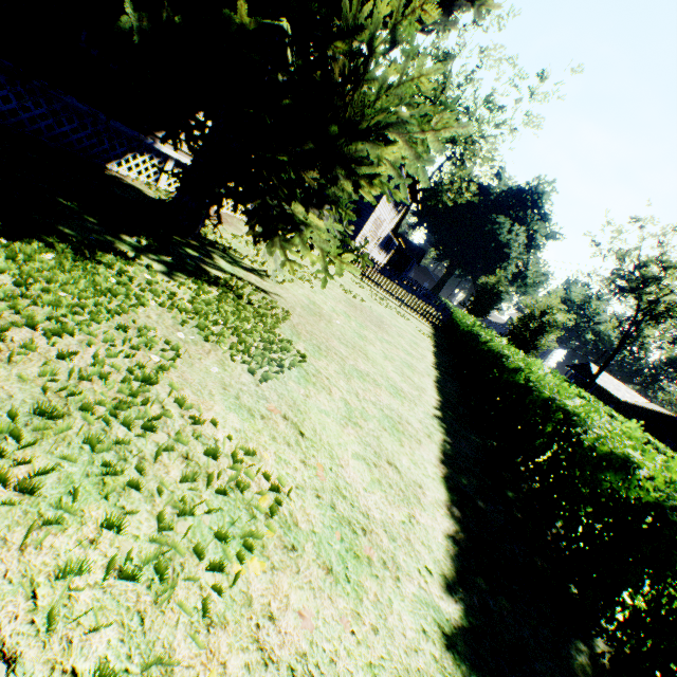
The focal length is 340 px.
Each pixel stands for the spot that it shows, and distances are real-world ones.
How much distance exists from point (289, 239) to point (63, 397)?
15.5 feet

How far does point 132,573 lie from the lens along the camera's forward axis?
5.21 ft

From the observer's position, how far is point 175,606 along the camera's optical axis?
161cm

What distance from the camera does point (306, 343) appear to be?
227 inches

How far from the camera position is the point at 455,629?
2.46 metres

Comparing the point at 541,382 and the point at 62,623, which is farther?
the point at 541,382

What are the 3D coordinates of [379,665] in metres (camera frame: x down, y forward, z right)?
(1.87, 1.93, 0.23)

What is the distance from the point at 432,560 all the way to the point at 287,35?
6.15m

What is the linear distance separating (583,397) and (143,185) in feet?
138

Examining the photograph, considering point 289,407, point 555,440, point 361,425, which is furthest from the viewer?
point 555,440

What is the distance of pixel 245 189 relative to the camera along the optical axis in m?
6.71

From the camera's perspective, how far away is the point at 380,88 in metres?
4.64

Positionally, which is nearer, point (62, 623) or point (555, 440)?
point (62, 623)

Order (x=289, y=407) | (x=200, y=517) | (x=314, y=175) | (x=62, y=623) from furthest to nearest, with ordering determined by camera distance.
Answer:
(x=314, y=175), (x=289, y=407), (x=200, y=517), (x=62, y=623)

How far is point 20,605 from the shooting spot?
52.3 inches

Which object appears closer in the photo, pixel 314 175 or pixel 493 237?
pixel 314 175

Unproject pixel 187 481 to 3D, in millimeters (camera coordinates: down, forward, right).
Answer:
(934, 2205, -982)

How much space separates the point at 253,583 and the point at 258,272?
692 centimetres

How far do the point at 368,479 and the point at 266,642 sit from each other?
185cm

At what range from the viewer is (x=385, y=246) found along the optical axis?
3875cm

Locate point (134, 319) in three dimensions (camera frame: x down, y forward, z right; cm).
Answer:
(-18, 336, -202)

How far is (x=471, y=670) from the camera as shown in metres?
2.25

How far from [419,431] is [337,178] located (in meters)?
4.35
